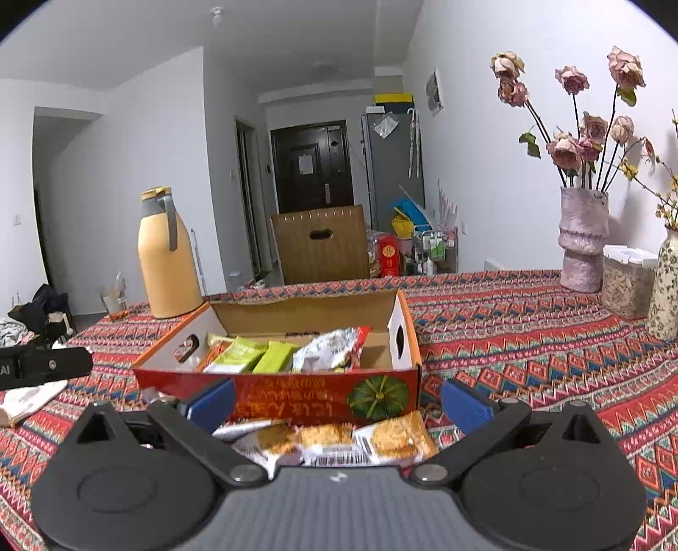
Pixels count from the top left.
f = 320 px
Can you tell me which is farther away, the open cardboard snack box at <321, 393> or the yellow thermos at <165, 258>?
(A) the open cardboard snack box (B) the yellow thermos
(B) the yellow thermos
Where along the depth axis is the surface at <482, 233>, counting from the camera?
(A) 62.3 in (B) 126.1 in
(A) 62.3 in
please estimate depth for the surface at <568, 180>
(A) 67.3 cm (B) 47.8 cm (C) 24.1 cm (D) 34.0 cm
(A) 67.3 cm
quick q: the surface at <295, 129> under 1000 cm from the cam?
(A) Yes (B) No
(A) Yes
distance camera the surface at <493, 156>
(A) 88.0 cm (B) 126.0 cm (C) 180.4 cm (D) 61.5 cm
(B) 126.0 cm
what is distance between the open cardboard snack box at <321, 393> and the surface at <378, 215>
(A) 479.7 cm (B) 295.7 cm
(B) 295.7 cm
